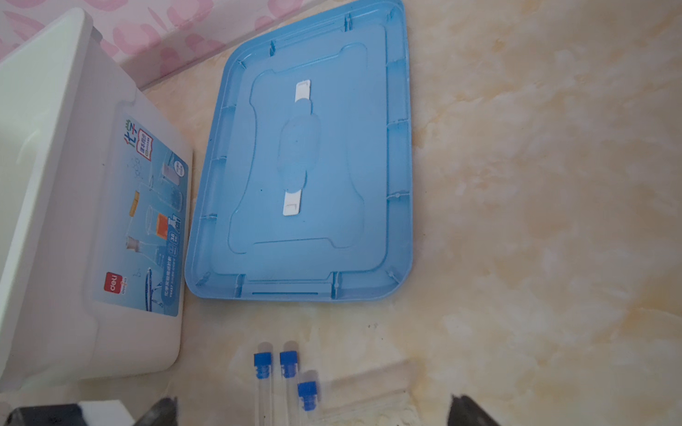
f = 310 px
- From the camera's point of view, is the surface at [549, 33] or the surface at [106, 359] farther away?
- The surface at [549, 33].
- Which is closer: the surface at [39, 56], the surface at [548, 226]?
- The surface at [548, 226].
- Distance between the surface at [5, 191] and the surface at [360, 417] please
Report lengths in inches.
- 18.4 inches.
